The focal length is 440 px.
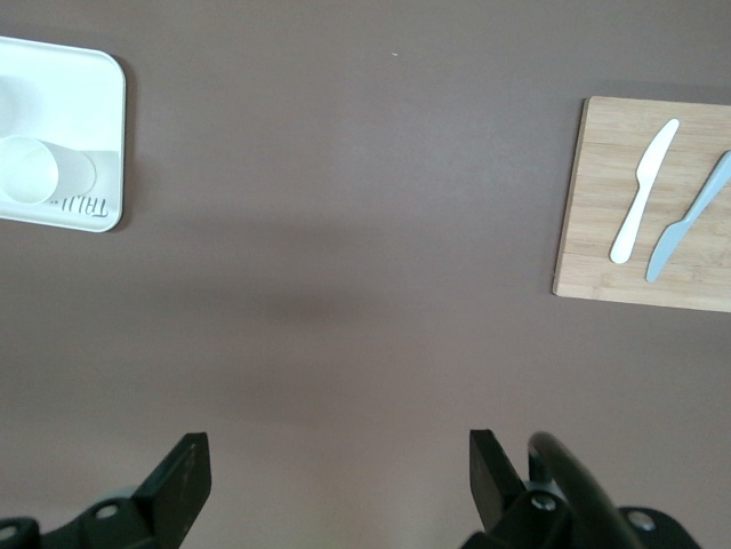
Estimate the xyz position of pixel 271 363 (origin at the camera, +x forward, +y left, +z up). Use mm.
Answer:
(605, 132, -119)

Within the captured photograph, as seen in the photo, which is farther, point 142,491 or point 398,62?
point 398,62

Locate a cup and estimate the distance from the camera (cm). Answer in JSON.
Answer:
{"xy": [25, 170], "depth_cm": 52.1}

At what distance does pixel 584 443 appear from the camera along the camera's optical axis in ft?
1.979

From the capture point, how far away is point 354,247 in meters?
0.568

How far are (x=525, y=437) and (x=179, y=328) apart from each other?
498 millimetres

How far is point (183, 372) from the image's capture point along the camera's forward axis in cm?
61.4

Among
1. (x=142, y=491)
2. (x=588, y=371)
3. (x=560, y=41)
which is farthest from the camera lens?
(x=588, y=371)

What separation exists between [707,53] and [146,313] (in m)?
0.762

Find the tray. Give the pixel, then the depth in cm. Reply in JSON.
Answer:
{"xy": [102, 109], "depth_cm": 54.7}

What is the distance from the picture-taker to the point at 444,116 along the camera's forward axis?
531 millimetres

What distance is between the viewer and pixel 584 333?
0.574 meters

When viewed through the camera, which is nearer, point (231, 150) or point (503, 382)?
point (231, 150)

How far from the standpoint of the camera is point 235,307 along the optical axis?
1.941 ft

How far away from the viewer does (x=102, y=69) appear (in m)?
0.536

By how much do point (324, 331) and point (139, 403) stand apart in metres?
0.292

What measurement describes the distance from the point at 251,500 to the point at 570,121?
672 mm

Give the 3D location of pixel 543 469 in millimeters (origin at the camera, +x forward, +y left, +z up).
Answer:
(111, -44, -49)

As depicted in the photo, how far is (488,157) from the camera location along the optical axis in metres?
0.538
